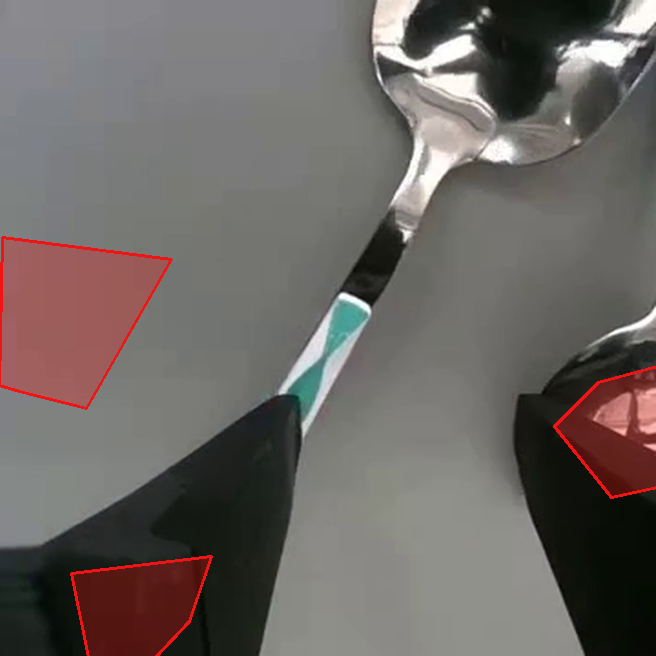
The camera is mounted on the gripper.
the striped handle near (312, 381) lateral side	left
